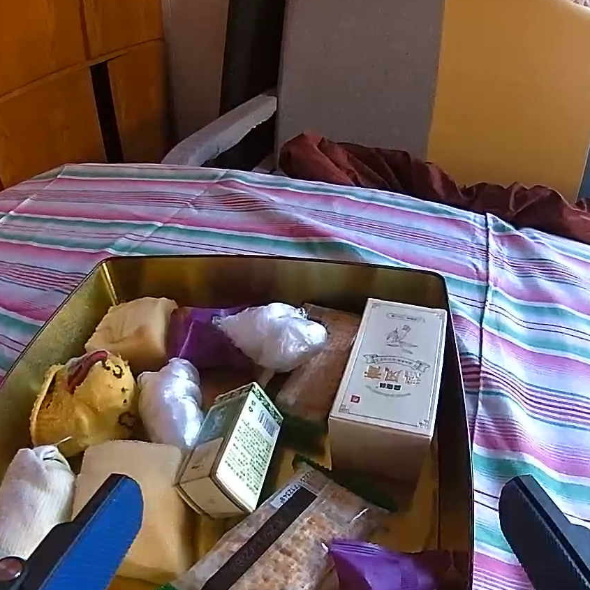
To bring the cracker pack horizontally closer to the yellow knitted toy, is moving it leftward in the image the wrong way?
No.
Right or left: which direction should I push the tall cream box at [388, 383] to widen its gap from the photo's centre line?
Right.
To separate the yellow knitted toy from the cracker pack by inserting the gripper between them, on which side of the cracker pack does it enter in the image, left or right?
Left.
